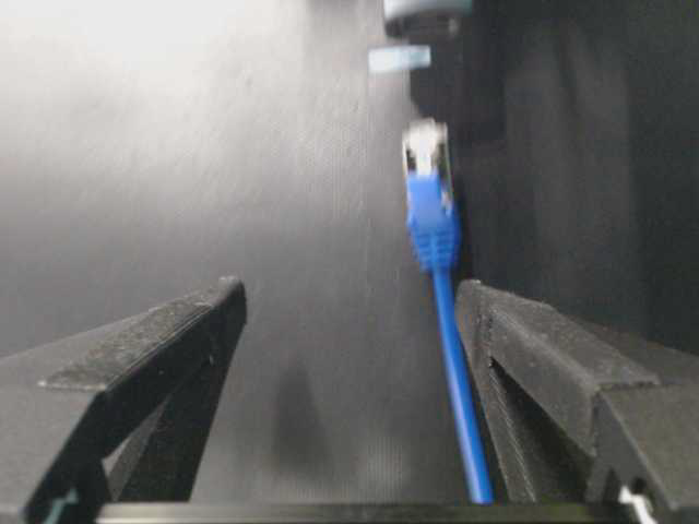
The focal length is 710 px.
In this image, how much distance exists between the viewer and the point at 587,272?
0.584 feet

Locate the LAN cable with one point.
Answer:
(448,326)

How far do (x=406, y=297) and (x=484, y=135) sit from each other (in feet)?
0.156

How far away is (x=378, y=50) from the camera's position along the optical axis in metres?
0.193

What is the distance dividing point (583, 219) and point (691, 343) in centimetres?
4.0

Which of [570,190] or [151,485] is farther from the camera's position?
[570,190]

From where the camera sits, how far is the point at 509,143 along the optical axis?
186 millimetres

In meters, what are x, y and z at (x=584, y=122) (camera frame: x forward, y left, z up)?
(0.184, -0.062, 0.039)

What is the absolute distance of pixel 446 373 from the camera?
17.6cm

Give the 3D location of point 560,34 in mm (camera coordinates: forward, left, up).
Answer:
(188, -57, 63)

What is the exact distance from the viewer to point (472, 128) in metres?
0.187

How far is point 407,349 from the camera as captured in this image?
0.178 m

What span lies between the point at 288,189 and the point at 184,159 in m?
0.030

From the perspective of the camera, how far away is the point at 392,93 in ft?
0.626

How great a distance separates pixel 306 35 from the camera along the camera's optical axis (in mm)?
196

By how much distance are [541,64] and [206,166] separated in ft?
0.305
